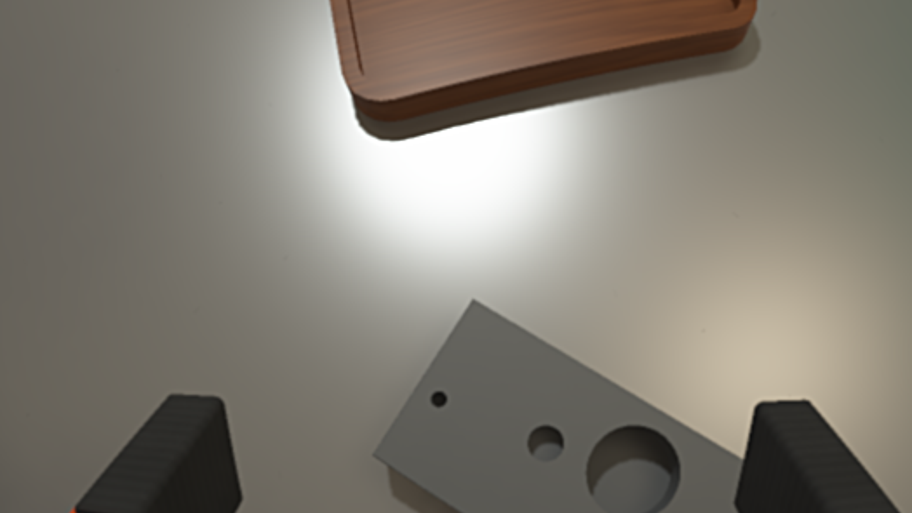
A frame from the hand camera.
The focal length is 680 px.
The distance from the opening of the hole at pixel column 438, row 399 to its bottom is 1 cm.
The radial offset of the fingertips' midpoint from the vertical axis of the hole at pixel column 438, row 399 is 4 cm.
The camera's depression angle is 71°.
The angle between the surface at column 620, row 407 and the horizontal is 0°.
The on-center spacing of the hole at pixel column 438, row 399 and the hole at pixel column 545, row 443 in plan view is 4 cm.
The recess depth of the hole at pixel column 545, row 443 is 1 cm.
